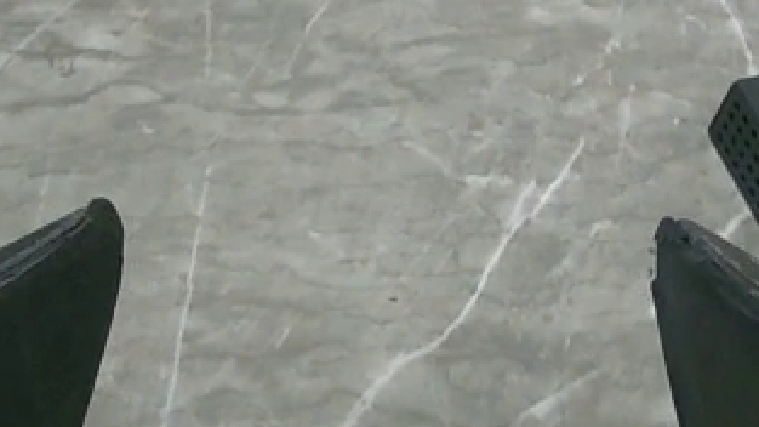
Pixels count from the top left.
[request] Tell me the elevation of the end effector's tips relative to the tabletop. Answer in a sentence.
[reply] I'd estimate 9.5 centimeters.
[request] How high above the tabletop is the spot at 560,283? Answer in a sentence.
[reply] It's 0.0 centimeters up.
